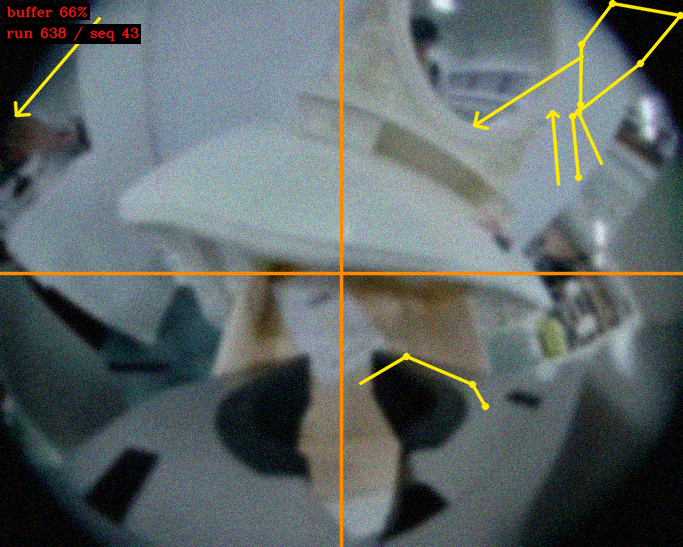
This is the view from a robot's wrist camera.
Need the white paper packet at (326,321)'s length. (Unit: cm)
15.7 centimeters
